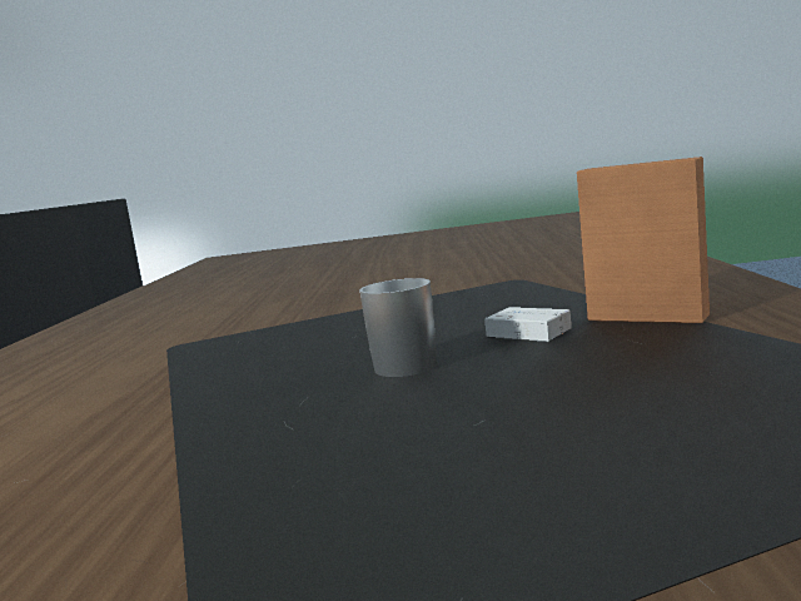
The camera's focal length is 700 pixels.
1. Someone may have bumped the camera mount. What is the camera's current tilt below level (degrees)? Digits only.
11
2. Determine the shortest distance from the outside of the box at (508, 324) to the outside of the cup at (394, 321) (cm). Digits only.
6
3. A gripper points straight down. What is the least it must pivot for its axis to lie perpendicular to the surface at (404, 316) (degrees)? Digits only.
88
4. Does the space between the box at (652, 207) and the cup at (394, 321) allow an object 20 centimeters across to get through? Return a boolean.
false
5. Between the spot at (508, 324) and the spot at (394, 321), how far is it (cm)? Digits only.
11
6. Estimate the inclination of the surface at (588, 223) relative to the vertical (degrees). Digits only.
0
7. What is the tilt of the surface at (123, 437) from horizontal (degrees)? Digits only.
0
